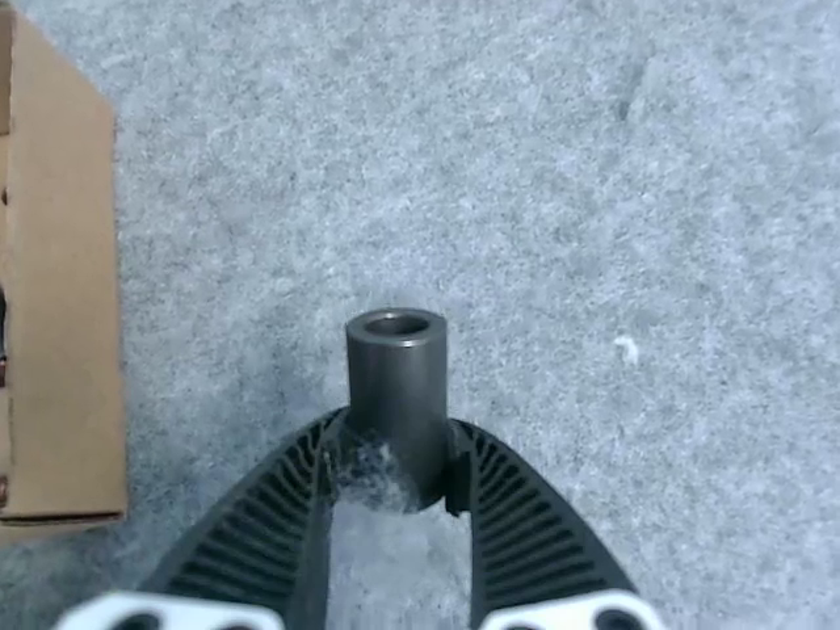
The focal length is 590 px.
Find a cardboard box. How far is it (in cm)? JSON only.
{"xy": [62, 432], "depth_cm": 15.8}
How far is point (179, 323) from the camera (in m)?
0.194
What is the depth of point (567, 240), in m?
0.188
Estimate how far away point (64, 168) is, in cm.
17.9
